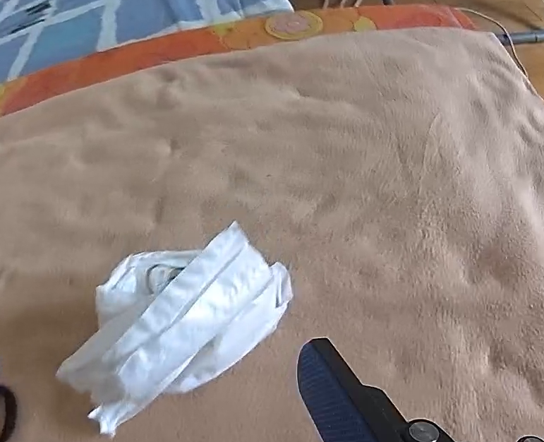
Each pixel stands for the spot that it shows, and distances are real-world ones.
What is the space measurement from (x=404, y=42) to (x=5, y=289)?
0.379m

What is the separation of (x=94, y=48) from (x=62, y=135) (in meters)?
0.230

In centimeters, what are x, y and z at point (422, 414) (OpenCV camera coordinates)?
(7.9, 9.0, 18.9)

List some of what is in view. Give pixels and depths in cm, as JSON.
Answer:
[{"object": "beige fleece blanket", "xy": [366, 181], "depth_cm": 26.9}]

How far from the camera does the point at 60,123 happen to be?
34.3cm

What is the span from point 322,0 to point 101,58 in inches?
34.13

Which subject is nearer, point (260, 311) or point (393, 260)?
point (260, 311)

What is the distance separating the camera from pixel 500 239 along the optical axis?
0.236 m

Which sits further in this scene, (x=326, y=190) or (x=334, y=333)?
(x=326, y=190)

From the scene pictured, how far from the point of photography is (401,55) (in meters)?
0.342

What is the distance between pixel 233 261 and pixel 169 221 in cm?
14.2

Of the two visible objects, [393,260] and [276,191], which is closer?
[393,260]

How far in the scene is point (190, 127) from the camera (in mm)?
316

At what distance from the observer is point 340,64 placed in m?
0.341

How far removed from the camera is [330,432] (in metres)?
0.096

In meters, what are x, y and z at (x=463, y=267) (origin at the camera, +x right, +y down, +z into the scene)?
(0.112, 0.025, 0.232)

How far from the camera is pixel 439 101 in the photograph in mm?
307

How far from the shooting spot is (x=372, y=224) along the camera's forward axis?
25.0 cm
